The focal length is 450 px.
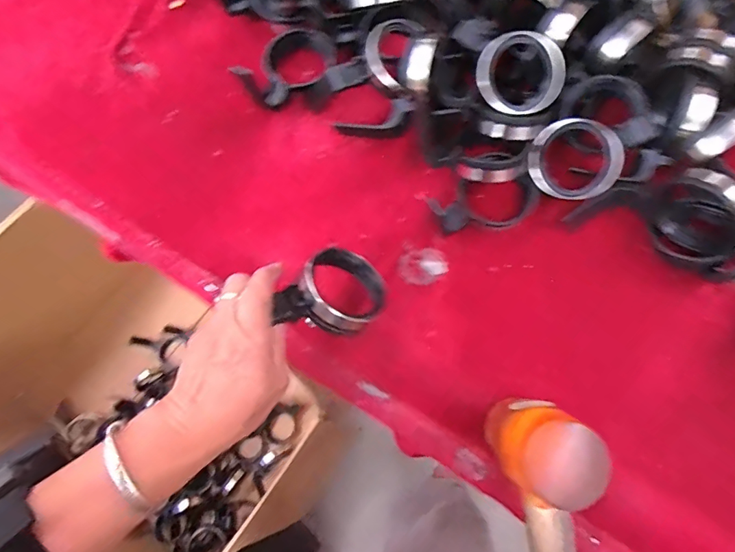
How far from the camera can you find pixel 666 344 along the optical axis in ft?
1.260

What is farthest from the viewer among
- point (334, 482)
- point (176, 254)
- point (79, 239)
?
point (334, 482)

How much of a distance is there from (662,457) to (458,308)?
20.3 cm

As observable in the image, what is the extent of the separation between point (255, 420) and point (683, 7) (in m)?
0.557

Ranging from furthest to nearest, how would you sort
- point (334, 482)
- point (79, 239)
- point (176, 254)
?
point (334, 482) > point (79, 239) > point (176, 254)

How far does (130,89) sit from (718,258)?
594 millimetres

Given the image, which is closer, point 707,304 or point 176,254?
point 707,304

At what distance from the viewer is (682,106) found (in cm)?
35.8

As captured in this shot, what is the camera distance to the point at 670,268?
37.7cm

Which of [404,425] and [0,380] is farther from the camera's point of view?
[0,380]

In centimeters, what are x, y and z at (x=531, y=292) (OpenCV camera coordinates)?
(14.9, 1.4, 40.1)

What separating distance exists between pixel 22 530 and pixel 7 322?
34.06 inches

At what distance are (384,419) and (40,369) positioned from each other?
3.198 feet

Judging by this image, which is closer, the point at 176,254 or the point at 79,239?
the point at 176,254

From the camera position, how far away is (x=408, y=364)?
1.308 ft

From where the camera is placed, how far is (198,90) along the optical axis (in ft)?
1.589

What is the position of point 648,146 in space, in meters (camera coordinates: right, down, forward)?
(0.259, -0.119, 0.391)

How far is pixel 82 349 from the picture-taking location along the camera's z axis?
1.074 meters

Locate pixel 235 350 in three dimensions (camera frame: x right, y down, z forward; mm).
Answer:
(-85, 47, 305)

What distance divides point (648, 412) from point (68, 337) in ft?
3.640

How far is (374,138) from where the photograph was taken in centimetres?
44.2

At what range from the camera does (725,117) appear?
352 mm

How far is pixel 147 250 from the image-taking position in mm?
445
